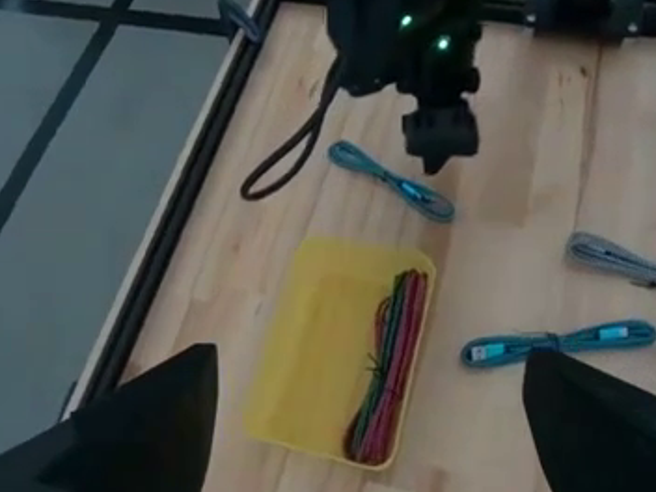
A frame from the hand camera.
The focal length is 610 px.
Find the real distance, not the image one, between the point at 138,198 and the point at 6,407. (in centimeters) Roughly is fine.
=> Approximately 66 centimeters.
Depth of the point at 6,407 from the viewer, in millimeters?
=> About 1514 millimeters from the camera.
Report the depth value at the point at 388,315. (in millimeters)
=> Close to 538 millimeters.
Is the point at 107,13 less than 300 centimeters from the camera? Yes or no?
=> Yes.
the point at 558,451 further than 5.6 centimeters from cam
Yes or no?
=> Yes.
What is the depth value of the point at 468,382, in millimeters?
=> It's 531 millimeters away.
